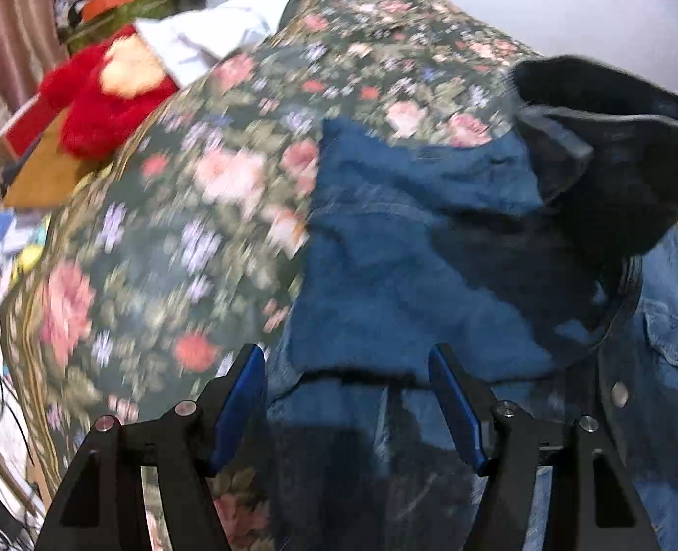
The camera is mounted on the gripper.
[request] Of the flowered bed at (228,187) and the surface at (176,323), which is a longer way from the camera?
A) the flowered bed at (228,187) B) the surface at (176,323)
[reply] A) the flowered bed at (228,187)
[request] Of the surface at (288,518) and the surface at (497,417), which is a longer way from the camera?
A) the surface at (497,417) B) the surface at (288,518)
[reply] B) the surface at (288,518)
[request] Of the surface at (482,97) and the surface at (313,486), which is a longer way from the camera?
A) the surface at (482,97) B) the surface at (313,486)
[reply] A) the surface at (482,97)
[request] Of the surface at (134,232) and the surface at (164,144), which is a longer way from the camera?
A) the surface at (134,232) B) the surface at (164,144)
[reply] B) the surface at (164,144)
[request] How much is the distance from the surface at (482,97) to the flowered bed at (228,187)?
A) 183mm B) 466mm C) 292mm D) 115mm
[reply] C) 292mm
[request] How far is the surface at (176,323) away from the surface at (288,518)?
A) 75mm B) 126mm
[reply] B) 126mm
